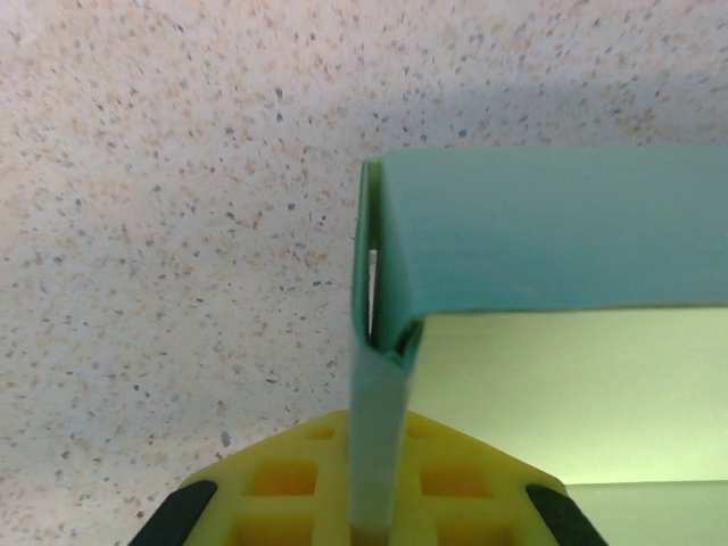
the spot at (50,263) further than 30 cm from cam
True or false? False.
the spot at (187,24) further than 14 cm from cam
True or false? True.
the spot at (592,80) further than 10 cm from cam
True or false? True.
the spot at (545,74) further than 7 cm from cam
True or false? True.
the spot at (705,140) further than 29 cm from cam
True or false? False.
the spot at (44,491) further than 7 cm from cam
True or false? True.
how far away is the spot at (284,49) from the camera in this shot About 19.4 cm.
